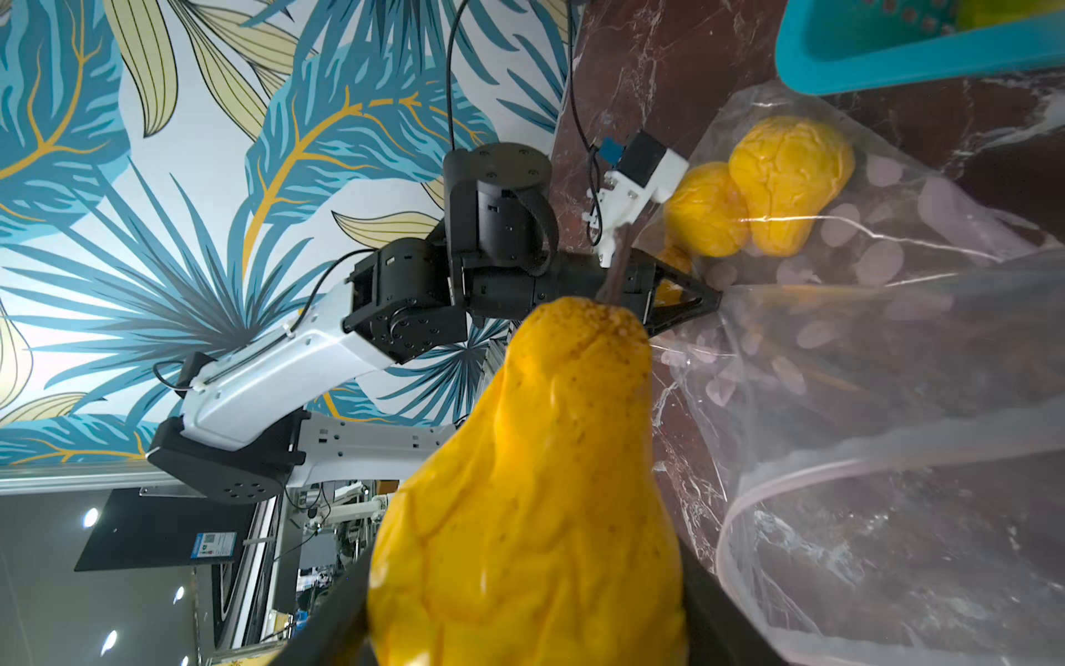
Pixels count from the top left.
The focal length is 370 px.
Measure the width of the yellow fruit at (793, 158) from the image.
6.9 cm
